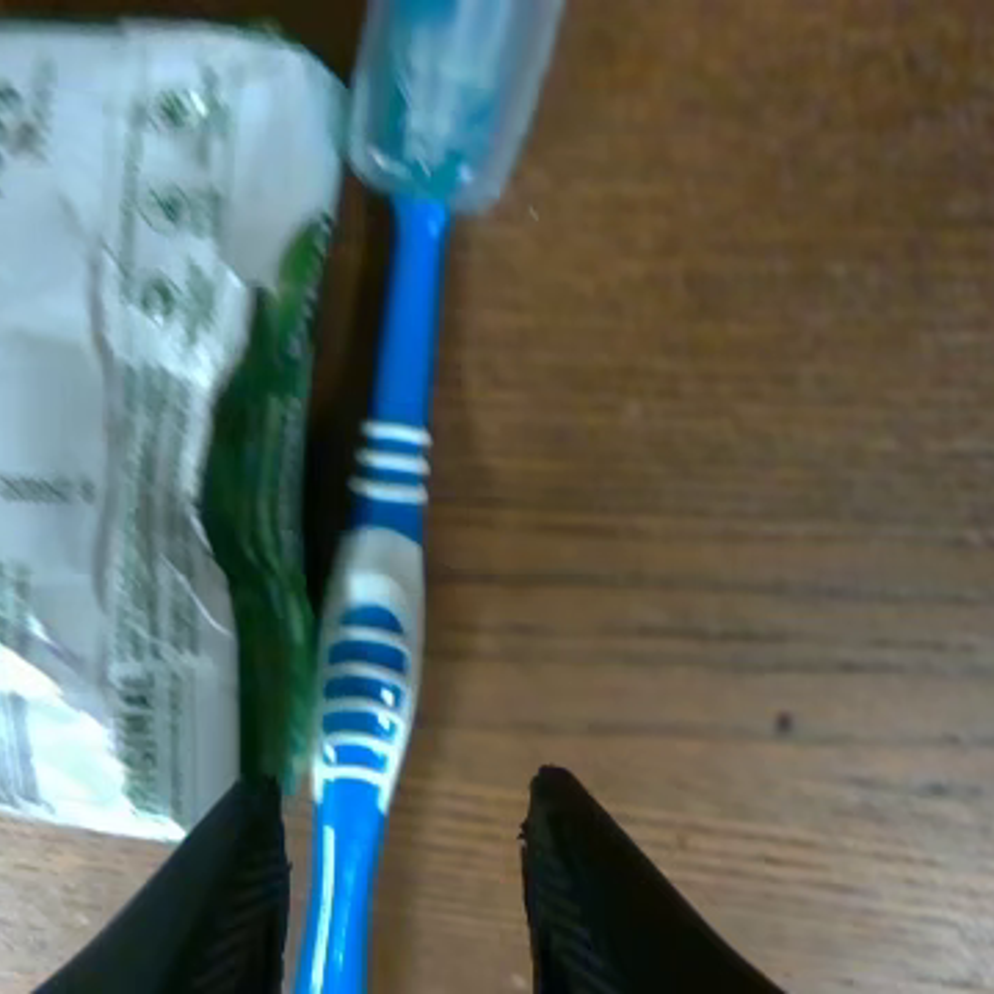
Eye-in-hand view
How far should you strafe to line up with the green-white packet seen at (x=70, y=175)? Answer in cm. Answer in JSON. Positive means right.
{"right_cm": -3.2}
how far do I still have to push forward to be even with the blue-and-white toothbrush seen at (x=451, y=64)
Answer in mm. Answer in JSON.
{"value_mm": 30}
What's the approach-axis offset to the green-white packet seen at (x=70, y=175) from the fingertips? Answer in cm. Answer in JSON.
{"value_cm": 1.9}
